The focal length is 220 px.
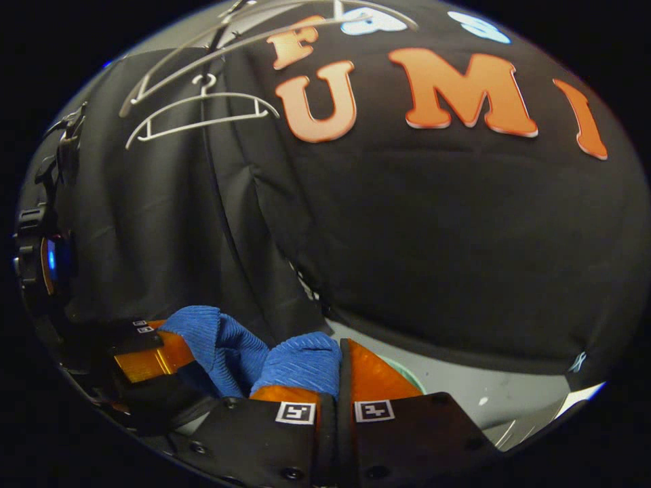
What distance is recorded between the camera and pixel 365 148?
19.94 inches

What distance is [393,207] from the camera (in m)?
0.546

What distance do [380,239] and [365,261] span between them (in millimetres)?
104

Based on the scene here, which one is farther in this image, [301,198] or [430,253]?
[301,198]

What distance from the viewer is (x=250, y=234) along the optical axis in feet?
2.413

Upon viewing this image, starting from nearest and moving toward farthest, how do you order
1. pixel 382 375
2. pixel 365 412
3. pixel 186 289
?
pixel 365 412 < pixel 382 375 < pixel 186 289

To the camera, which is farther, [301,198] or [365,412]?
[301,198]

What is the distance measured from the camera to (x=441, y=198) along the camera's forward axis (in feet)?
1.544

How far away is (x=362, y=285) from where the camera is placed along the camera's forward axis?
0.708 m

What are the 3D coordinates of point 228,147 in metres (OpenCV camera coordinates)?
(-0.334, -0.379, 0.631)

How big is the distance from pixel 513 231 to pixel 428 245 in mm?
246

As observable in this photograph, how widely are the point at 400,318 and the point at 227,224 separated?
2.317ft

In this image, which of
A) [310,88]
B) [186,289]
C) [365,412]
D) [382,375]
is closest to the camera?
[365,412]

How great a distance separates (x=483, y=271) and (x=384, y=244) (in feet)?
0.990

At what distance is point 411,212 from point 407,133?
0.230 metres

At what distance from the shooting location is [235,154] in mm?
661

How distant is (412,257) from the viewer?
579mm

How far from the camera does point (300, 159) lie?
0.627m

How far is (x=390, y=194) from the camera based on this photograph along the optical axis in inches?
21.03

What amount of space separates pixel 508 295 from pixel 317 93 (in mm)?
839

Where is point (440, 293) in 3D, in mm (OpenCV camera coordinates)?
(340, 164, 566)

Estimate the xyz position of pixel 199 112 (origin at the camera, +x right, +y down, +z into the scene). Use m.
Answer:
(-0.447, -0.528, 0.533)

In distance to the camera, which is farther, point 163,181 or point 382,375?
point 163,181
